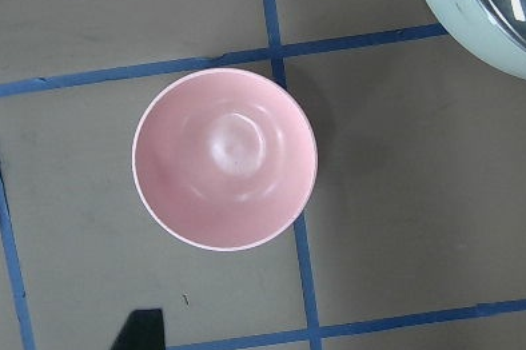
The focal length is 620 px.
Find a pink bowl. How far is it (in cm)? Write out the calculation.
Pixel: (224, 160)
Opposite edges: (132, 159), (317, 159)
Apparent size = 317 - 132 = 185 px
Actual size ~ 13.5 cm
Distance = focal length * actual size / apparent size = 620 * 13.5 / 185 = 45.2 cm
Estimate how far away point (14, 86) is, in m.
0.498
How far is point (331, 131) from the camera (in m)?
0.500
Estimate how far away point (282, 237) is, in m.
0.510
